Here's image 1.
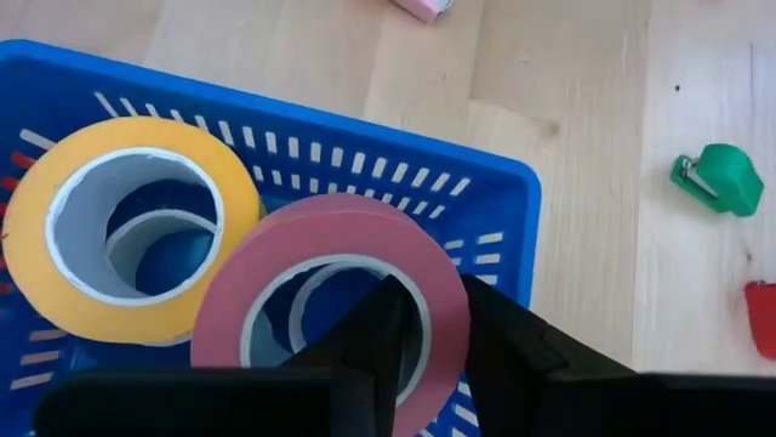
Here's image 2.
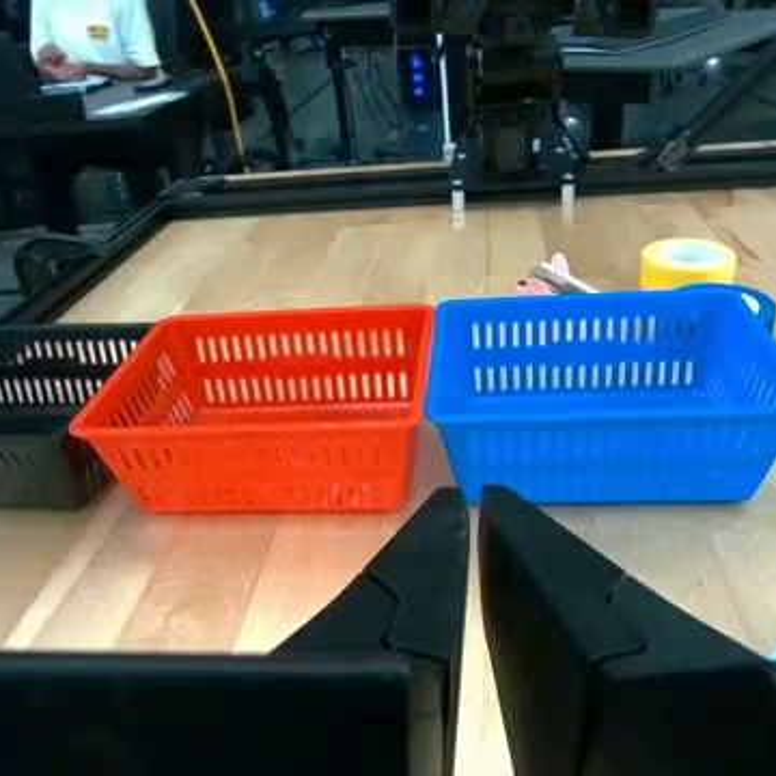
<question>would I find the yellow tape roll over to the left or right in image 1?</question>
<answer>left</answer>
